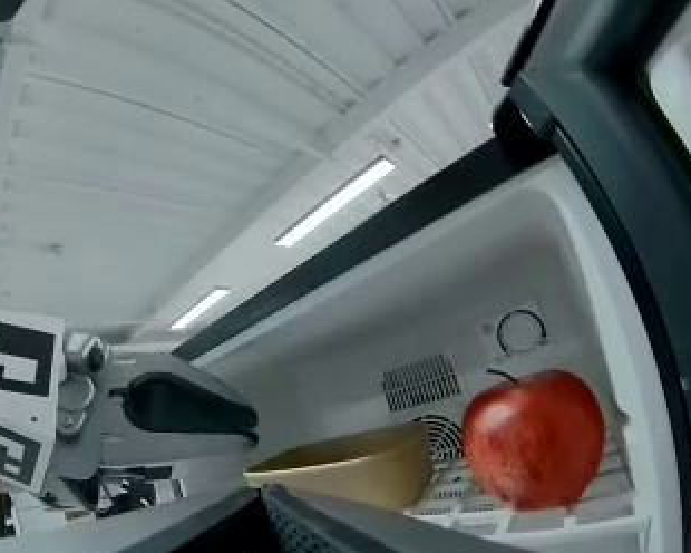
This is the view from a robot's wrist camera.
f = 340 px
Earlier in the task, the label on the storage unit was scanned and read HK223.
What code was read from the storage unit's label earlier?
The label's code was HK223.

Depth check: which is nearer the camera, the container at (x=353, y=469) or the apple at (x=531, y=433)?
The apple sits closer.

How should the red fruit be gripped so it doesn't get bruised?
Gently, around its sides

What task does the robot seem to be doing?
Moving items in or out of a cooler

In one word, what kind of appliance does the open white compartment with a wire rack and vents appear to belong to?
Fridge

